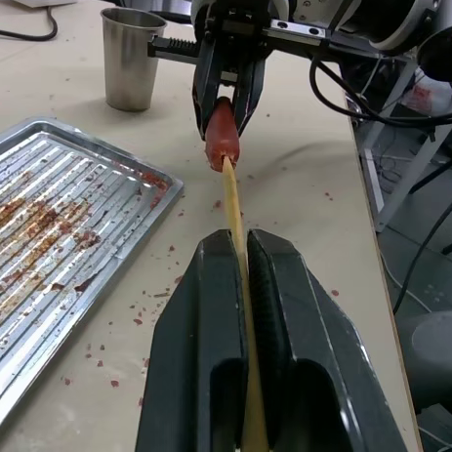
| max dimension of the steel cup | 100 mm. |
| 3D dist the skewer to the steel cup | 276 mm. |
| the steel cup real width | 52 mm. |
| camera range to the skewer | 139 mm. |
